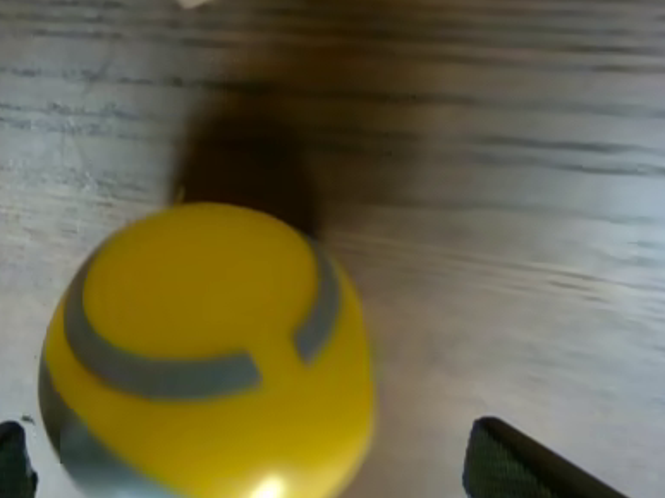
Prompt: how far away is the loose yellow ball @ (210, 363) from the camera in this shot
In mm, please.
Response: 72 mm

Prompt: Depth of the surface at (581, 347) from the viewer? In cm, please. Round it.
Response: 13 cm

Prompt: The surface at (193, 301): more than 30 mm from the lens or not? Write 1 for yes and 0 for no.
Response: 1

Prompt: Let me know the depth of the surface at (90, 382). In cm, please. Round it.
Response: 7 cm

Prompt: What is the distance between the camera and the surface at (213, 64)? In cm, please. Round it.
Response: 9 cm

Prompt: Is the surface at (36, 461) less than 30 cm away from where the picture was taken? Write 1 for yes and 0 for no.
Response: 1

